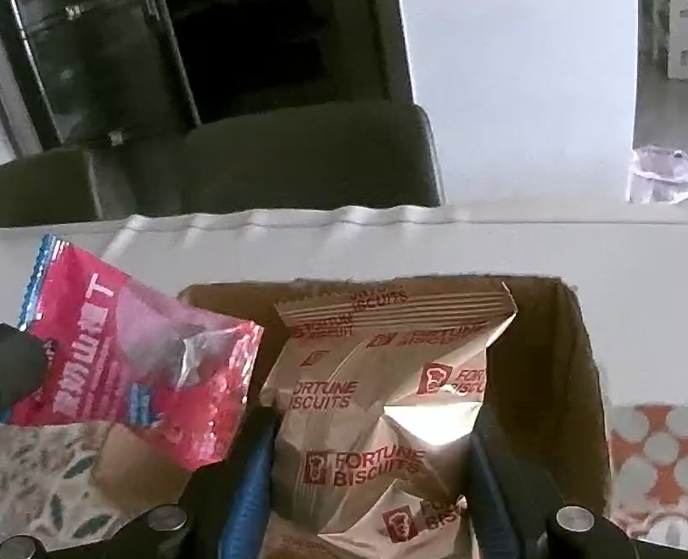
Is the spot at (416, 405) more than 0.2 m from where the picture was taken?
no
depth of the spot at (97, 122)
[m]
about 1.732 m
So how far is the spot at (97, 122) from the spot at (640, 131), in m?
about 2.470 m
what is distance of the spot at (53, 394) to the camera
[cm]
about 13.4 cm
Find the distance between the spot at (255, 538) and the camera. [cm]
about 8.8 cm
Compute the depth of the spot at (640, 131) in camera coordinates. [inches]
about 89.0 in
